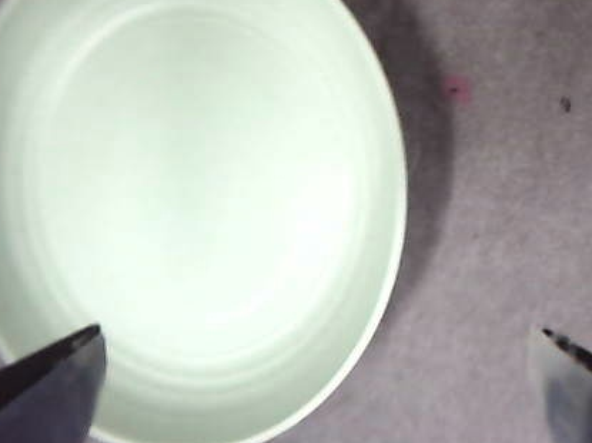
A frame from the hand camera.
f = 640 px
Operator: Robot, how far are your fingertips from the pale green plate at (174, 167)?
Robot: Around 15.6 cm, I'd say.
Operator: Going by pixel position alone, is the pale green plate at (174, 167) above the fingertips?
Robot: Yes.
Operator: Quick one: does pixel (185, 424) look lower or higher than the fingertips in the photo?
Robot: Pixel (185, 424) is lower in the photo.
